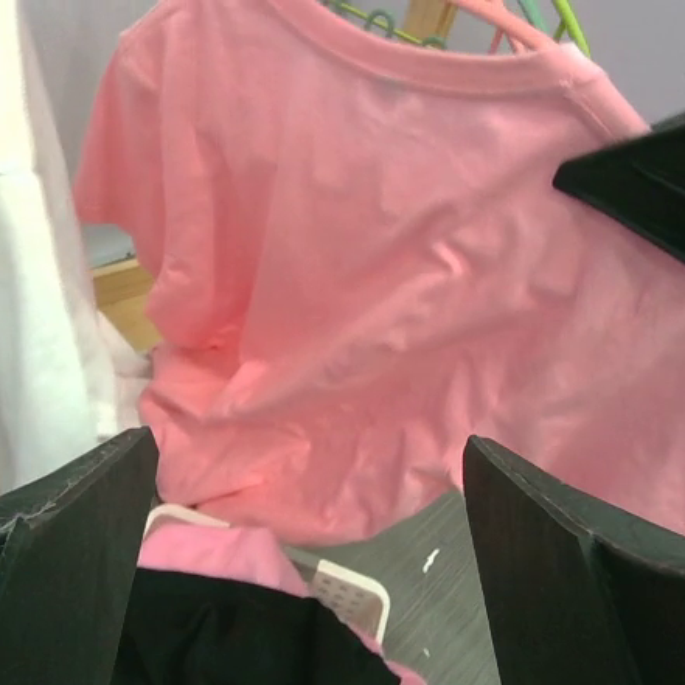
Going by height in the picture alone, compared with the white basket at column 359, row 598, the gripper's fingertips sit higher.
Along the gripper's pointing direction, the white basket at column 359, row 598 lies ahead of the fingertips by 4 inches.
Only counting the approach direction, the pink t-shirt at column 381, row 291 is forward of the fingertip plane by 8 inches.
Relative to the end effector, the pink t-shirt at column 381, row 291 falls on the right.
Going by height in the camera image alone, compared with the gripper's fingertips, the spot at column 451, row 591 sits lower.
